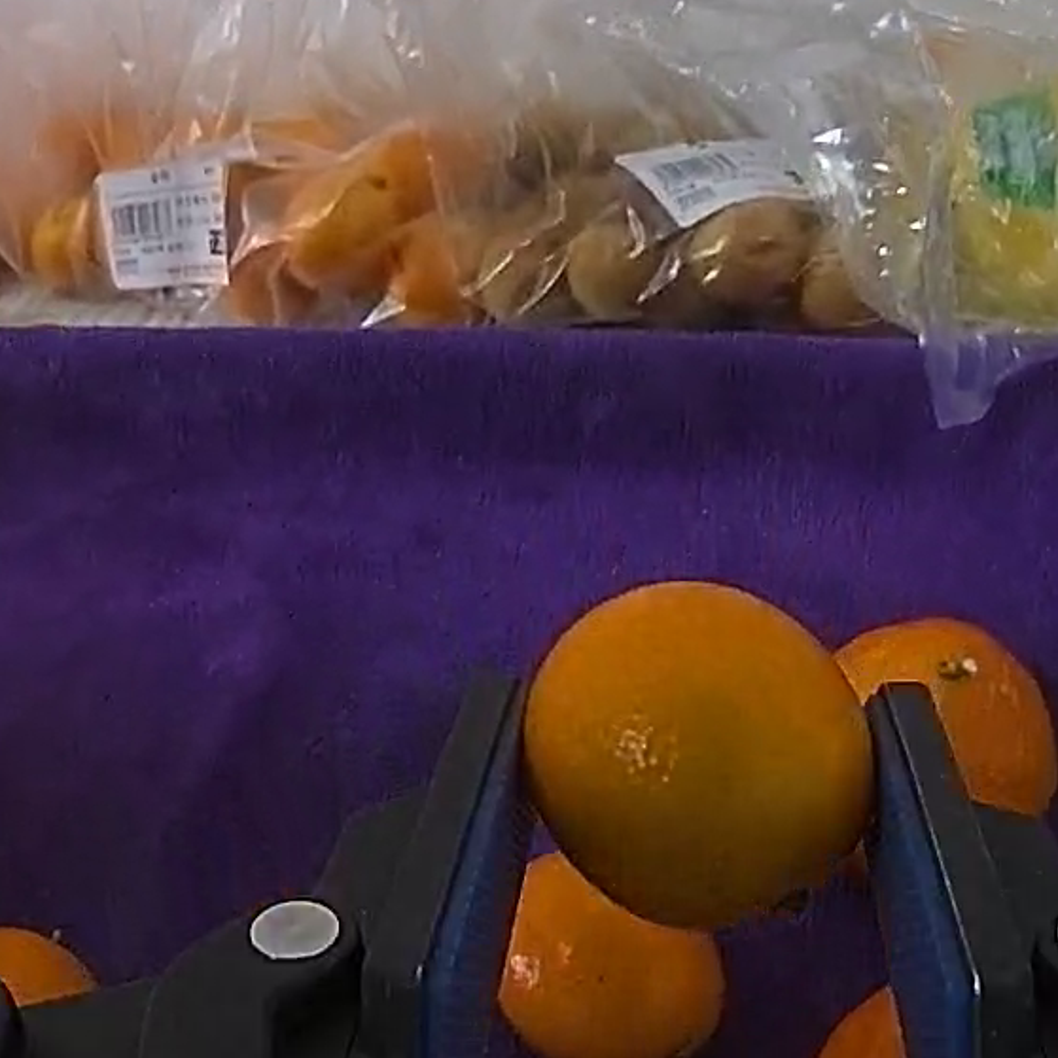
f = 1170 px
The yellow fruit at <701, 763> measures 3 cm across.
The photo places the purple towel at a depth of 23 cm.
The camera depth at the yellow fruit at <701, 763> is 10 cm.
